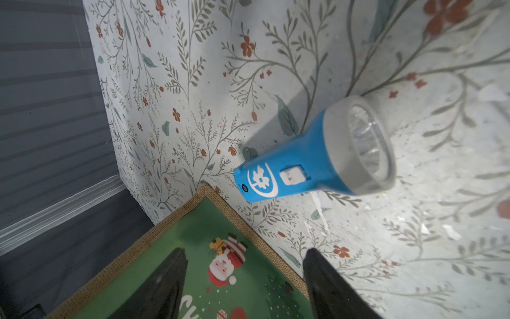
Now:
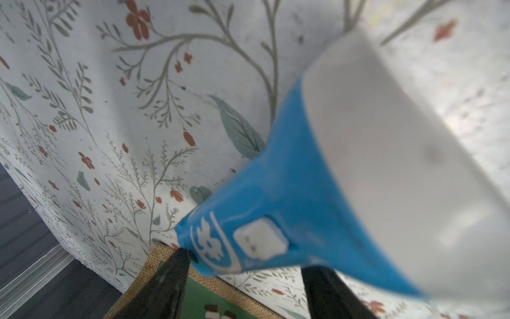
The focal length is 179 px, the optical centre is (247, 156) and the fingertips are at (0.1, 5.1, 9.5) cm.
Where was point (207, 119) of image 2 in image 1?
[269, 107]
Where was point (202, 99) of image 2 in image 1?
[270, 95]
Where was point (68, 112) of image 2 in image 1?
[178, 81]
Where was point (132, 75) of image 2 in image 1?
[232, 72]
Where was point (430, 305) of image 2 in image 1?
[376, 252]
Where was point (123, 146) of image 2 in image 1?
[208, 111]
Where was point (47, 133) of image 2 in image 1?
[155, 91]
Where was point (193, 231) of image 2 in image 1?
[249, 173]
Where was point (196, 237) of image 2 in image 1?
[251, 176]
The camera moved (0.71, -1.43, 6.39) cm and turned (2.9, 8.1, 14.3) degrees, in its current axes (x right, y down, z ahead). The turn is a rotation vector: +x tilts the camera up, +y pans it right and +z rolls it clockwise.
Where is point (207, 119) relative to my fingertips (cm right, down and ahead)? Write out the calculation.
Match in image 1: (269, 107)
Lens distortion: small
With the camera's turn undone = (269, 107) rotated by (-2.9, -8.1, -14.3) degrees = (232, 116)
Parallax in x = 232 − 207 = 25 px
Pixels from centre = 232 − 247 = -15 px
Depth = (focal length × move right − pixels from centre × move ahead) / parallax = (179 × 0.71 − (-15) × 6.39) / 25 = (127.09 − (-95.85)) / 25 = 222.94 / 25 = 8.9 cm
Right of the camera = (x − centre x) × depth / focal length = (207 − 247) × 8.9 / 179 = -2.0 cm
Down from the camera = (y − centre y) × depth / focal length = (119 − 156) × 8.9 / 179 = -1.8 cm
Offset = (right, down, depth) − fingertips = (-2.0, -1.8, 8.9) − (0.1, 5.1, 9.5) = (-2.1, -6.9, -0.6) cm
Between the fingers? no
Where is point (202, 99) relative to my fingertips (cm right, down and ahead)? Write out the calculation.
Match in image 1: (270, 95)
Lens distortion: small, but non-square pixels can throw off triangulation
Depth ≈ 7.9 cm
Right of the camera ≈ -2.0 cm
Down from the camera ≈ -2.3 cm
Offset = (right, down, depth) − fingertips = (-2.0, -2.3, 7.9) − (0.1, 5.1, 9.5) = (-2.1, -7.4, -1.6) cm
Between the fingers? no
